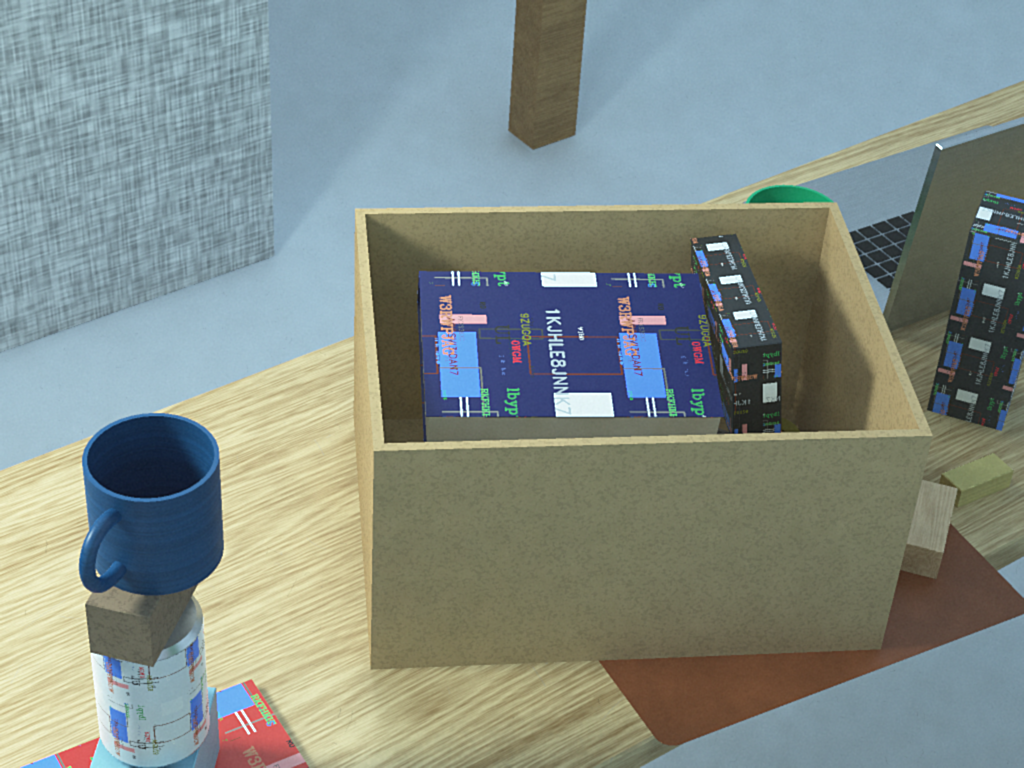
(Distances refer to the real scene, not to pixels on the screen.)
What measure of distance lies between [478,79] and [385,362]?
6.525 ft

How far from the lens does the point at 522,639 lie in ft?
4.985

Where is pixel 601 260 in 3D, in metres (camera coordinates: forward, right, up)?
(1.666, 0.075, 0.103)

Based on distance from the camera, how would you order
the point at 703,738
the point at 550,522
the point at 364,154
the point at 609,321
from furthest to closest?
the point at 364,154 → the point at 703,738 → the point at 609,321 → the point at 550,522

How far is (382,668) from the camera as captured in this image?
59.98 inches

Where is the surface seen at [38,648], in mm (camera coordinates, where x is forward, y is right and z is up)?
(1522, -361, -201)

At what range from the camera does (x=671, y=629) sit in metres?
1.530

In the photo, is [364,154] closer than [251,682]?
No

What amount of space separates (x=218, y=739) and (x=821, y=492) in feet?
1.543

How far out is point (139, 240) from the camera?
2.973 m

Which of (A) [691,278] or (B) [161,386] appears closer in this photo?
(A) [691,278]

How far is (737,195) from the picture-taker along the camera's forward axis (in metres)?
2.066

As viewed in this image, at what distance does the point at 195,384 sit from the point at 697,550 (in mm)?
1548

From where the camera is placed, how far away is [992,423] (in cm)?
178.7

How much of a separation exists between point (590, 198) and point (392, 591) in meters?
1.936

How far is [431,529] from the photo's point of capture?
1.438 m

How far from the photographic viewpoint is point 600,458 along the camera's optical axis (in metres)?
1.412
